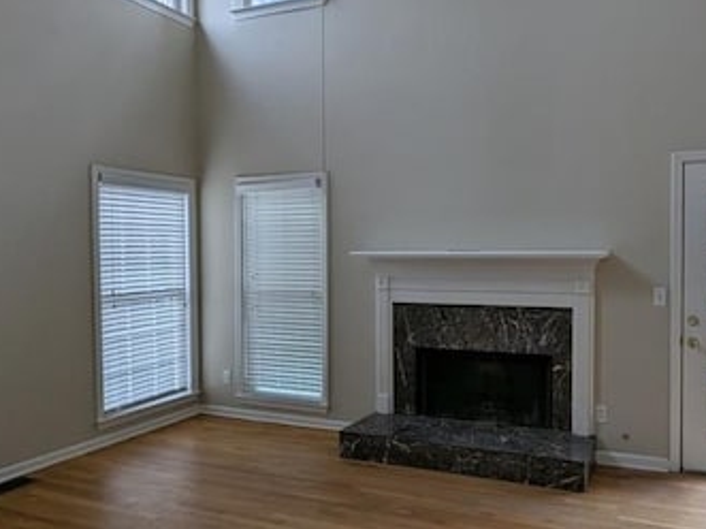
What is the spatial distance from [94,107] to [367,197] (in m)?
2.02

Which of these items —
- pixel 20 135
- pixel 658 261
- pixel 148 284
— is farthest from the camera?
pixel 148 284

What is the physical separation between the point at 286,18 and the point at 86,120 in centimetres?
167

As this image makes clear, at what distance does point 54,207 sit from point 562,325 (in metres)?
3.49

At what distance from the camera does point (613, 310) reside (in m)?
3.96

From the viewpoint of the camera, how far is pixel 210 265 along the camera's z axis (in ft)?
18.8

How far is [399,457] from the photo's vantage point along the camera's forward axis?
13.8 feet

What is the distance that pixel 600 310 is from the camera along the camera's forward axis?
4003 millimetres

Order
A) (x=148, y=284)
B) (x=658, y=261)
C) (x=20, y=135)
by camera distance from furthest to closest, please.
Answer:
(x=148, y=284) > (x=20, y=135) > (x=658, y=261)

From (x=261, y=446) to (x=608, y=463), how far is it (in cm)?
245

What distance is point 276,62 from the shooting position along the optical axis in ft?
17.4

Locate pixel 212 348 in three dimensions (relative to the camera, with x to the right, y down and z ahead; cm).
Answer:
(-116, 72, 575)

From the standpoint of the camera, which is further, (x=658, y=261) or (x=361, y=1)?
(x=361, y=1)

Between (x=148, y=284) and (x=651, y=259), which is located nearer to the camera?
(x=651, y=259)

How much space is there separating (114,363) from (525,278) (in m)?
3.12

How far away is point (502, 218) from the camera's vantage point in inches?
171

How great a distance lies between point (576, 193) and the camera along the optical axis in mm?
4066

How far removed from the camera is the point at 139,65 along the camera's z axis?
5241 mm

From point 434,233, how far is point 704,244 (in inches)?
73.3

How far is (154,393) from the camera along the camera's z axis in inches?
215

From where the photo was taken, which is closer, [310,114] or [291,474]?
[291,474]

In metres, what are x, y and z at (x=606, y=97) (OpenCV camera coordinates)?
(1.66, -1.10, 3.94)

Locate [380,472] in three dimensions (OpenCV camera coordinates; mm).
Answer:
(195, 1327, 4102)
